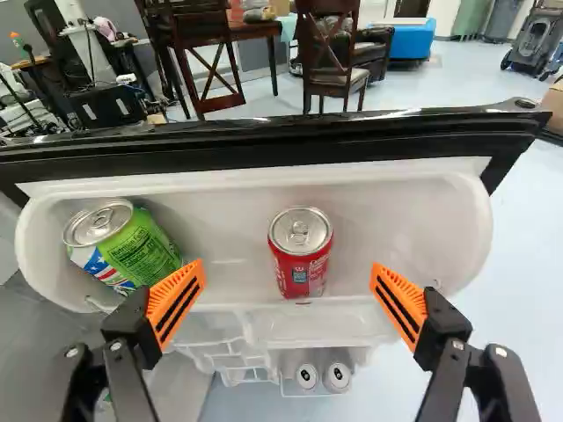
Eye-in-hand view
What is the longest dimension of the red can at 300,235? A rough figure will do.
About 9 cm
Camera-to-green can at 114,237 range? A rough figure will do.
About 16 cm
Jaw opening for the red can at 300,235? A rough figure will do.
About 5 cm
Give the 3D distance separating the red can at 300,235 and the green can at 114,237. A rough figure will do.
About 15 cm
